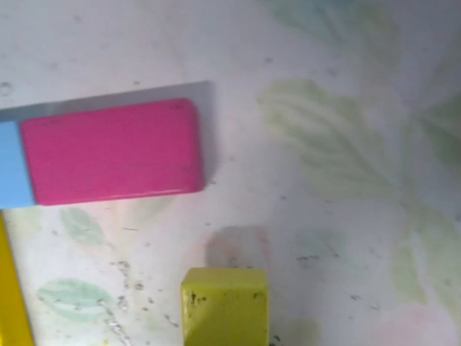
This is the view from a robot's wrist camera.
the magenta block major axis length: 6cm
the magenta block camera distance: 8cm
